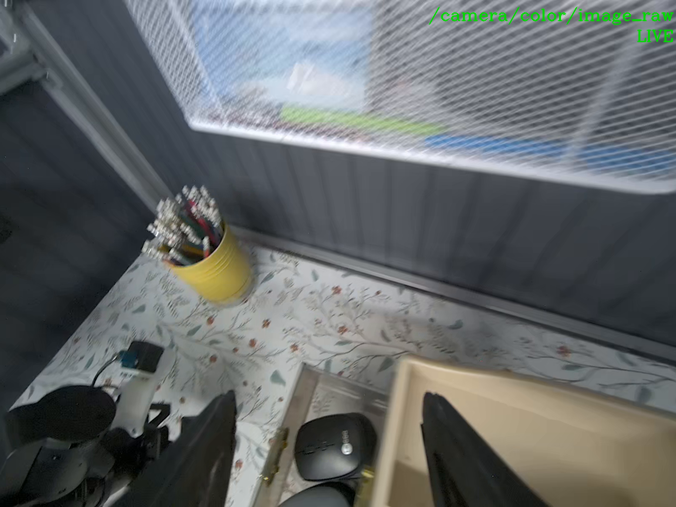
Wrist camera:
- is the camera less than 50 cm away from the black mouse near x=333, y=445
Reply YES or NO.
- YES
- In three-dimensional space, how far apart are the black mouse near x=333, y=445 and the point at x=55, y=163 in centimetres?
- 65.6 cm
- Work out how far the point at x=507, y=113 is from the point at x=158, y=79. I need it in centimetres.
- 49.5 cm
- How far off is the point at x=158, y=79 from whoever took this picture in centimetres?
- 43.4 cm
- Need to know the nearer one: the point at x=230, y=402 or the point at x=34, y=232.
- the point at x=230, y=402
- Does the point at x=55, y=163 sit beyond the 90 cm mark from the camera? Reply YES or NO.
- NO
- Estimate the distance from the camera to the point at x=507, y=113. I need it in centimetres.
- 17.7 cm
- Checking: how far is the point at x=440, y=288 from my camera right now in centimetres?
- 52.3 cm
